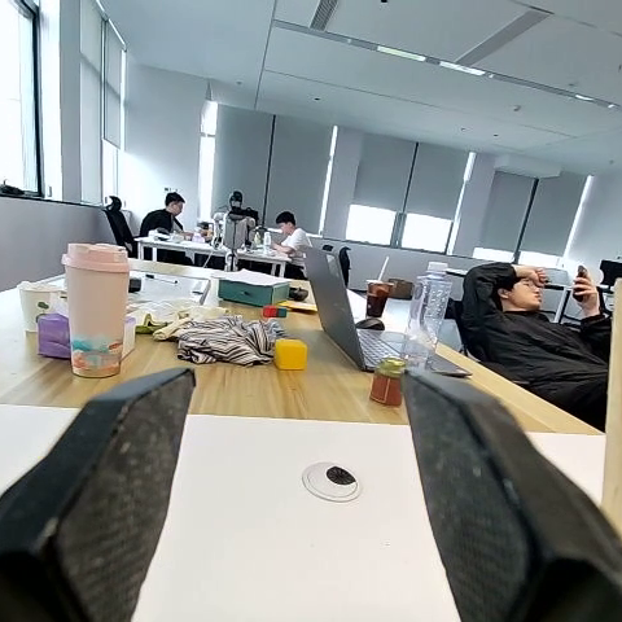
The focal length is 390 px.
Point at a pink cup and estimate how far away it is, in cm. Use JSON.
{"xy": [96, 266], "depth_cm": 49.8}
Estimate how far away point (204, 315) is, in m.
0.806
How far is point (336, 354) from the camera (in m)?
0.778
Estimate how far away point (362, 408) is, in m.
0.554
